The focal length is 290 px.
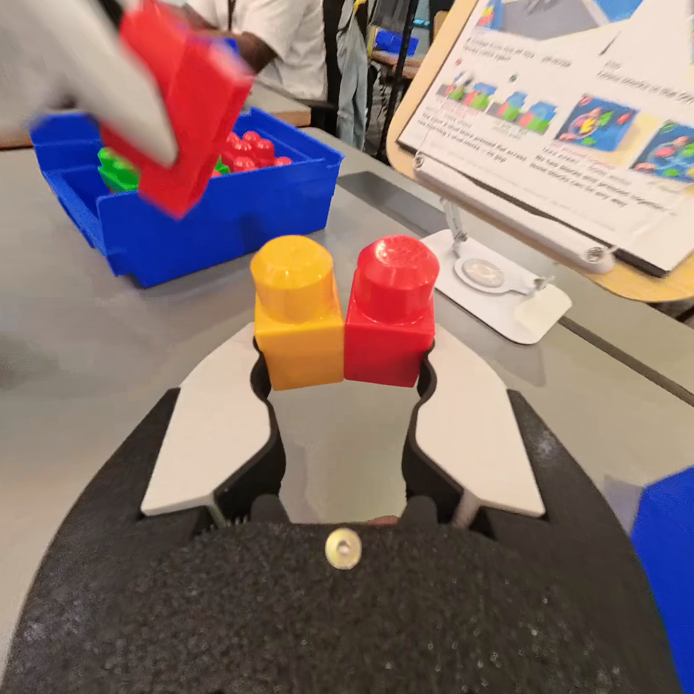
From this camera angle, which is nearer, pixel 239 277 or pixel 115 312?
pixel 115 312

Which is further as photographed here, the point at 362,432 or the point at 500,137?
the point at 500,137

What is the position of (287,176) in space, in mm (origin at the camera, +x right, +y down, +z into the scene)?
(-69, -200, 340)

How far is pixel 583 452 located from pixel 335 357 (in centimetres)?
28.9

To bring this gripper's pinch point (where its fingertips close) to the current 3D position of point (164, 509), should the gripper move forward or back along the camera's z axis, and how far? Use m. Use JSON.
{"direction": "back", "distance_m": 0.085}

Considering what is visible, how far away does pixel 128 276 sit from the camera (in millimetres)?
326

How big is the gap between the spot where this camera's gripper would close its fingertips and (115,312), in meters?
0.276

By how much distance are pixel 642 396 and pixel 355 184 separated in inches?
21.73

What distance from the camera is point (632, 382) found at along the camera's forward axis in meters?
0.337

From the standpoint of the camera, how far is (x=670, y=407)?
1.052 ft

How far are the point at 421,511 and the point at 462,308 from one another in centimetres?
35.9

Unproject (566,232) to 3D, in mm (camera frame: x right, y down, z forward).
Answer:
(186, -96, 246)

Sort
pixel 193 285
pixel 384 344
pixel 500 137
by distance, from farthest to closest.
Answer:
pixel 193 285 → pixel 500 137 → pixel 384 344

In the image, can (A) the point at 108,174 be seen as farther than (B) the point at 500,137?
Yes

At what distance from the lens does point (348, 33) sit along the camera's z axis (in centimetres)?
106.6

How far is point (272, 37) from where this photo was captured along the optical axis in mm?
929

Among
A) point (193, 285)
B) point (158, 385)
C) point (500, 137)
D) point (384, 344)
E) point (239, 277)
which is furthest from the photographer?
point (239, 277)

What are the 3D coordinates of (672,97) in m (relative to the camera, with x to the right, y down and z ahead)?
(0.244, -0.187, 0.218)

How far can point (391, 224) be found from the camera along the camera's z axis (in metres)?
0.497

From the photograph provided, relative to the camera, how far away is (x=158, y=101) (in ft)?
0.354

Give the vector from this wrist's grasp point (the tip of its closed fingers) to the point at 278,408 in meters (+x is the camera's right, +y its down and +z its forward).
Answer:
(-0.059, 0.063, 0.110)

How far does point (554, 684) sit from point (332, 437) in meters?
0.213

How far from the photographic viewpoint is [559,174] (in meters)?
0.257

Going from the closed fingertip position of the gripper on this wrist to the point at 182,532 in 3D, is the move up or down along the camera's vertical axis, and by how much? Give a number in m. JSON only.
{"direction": "down", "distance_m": 0.044}

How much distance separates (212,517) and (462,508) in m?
0.053

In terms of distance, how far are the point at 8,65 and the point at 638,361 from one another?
0.556m

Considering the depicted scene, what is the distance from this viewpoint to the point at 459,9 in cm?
29.7
